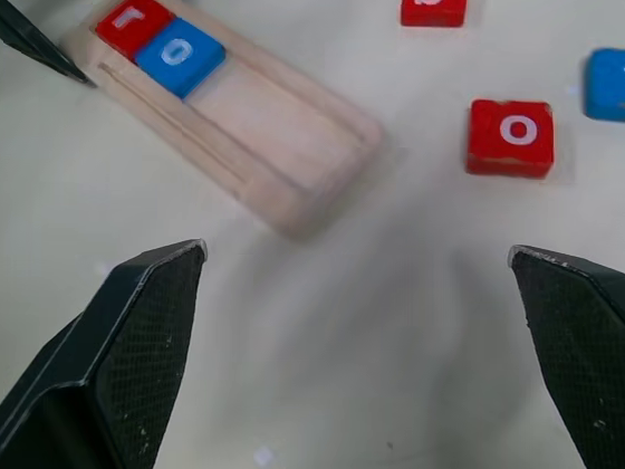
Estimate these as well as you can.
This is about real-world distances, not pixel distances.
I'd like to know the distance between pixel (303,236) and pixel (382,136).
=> 5.2 cm
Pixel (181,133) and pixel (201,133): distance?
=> 1.0 cm
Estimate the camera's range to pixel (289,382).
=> 14.0 cm
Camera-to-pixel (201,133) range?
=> 19.3 cm
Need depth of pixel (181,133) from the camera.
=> 19.5 cm
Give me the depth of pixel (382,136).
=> 17.6 cm
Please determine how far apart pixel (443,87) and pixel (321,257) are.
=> 8.8 cm
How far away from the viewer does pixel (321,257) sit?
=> 15.7 cm
